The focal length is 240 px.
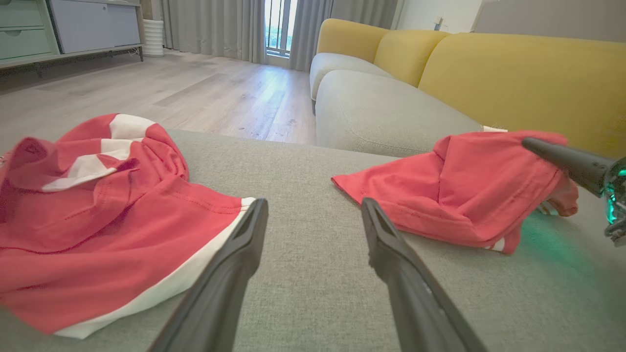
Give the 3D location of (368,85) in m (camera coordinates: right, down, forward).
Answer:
(0.235, -0.432, 1.018)

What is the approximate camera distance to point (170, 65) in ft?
7.70

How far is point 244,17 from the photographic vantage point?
3045 mm

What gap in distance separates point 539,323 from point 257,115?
1.57 m

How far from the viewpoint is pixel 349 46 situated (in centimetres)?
244.0

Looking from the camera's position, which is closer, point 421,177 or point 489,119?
point 421,177

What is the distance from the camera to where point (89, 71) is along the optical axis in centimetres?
178.3

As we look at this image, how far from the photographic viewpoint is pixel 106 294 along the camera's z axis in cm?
12.4

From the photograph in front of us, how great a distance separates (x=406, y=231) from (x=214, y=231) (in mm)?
166

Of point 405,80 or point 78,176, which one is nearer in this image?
point 78,176

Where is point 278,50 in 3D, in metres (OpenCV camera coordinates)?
(-0.501, -1.956, 3.402)

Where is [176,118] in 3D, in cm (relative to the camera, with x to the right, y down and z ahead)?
(-74.9, -37.2, 129.7)

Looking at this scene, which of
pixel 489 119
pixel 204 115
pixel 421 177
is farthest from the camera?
pixel 204 115

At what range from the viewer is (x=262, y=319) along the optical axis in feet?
0.48

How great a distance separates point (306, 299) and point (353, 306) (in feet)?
0.11

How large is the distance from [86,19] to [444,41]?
2376mm

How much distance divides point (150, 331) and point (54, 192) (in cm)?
11.8

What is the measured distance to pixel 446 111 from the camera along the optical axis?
0.89 m

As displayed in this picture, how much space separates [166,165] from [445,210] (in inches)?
10.56

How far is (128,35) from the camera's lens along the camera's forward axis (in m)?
2.03

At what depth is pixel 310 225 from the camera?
21.6cm

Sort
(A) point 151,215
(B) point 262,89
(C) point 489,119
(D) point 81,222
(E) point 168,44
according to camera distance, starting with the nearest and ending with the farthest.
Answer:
(D) point 81,222
(A) point 151,215
(C) point 489,119
(B) point 262,89
(E) point 168,44

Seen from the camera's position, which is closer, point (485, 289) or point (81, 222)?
point (81, 222)
